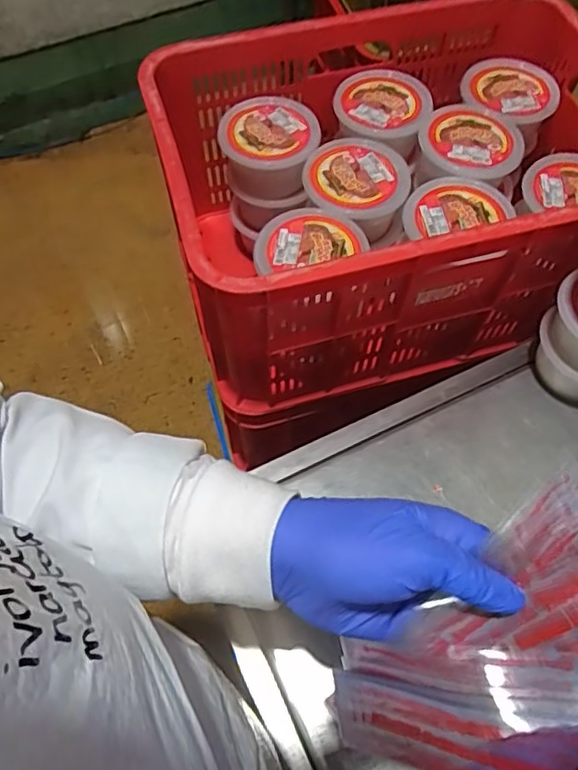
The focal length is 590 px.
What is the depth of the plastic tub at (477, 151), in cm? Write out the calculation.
Edges: (418, 146), (524, 146)
Actual size ≈ 12.7 cm
Size in the image = 524 - 418 = 106 px
Depth = focal length · actual size / size in the image = 590 · 12.7 / 106 = 70.7 cm
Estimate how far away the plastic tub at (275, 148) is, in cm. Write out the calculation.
Edges: (217, 140), (321, 140)
Actual size ≈ 12.6 cm
Size in the image = 321 - 217 = 104 px
Depth = focal length · actual size / size in the image = 590 · 12.6 / 104 = 71.5 cm
